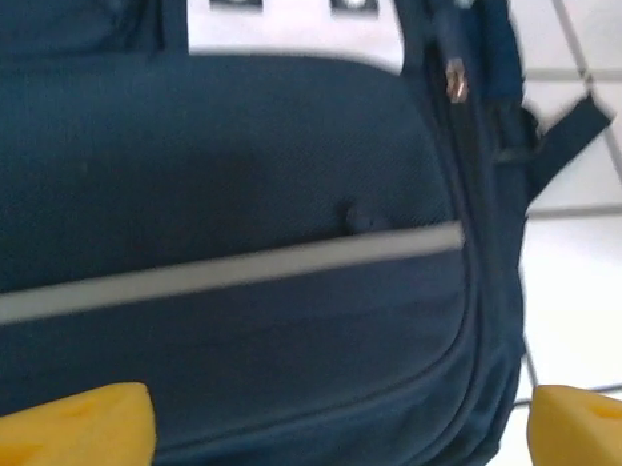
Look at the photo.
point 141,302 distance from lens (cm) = 17.7
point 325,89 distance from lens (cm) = 23.8
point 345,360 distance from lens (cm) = 18.7
